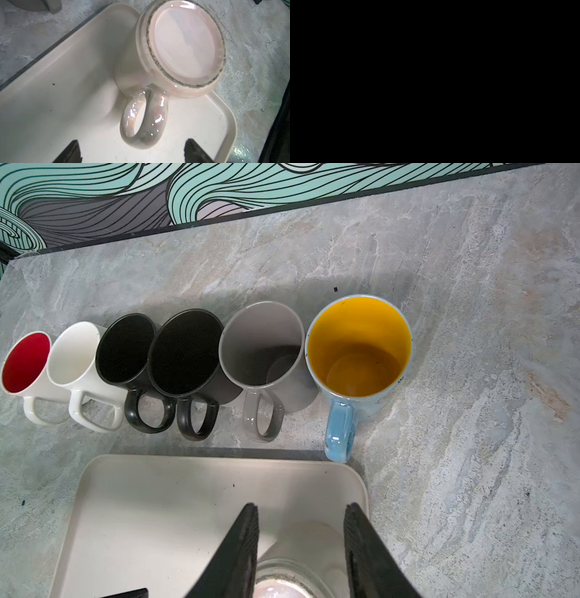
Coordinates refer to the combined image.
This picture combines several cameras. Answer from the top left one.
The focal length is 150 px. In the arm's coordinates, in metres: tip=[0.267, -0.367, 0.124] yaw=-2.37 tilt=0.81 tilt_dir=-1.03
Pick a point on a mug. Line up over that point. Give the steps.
Mug: pixel (183, 46)
Going straight down, the gripper lands at: (110, 129)
Error right in the image ≈ 0.042 m
Error up in the image ≈ 0.066 m
Image right, in the arm's axes = (cos(yaw), sin(yaw)) = (cos(-2.37), sin(-2.37)) = (-0.717, -0.697)
Image up, in the arm's axes = (-sin(yaw), cos(yaw)) = (0.697, -0.717)
Move = error right * image right + error up * image up = 0.042 * (-0.717, -0.697) + 0.066 * (0.697, -0.717) = (0.016, -0.077) m
Target = tip + move = (0.267, -0.367) + (0.016, -0.077) = (0.283, -0.444) m
Distance to move = sqrt(0.016^2 + (-0.077)^2) = 0.079 m
Lined up before the move (within 0.02 m)? 0.079 >= 0.02, so no
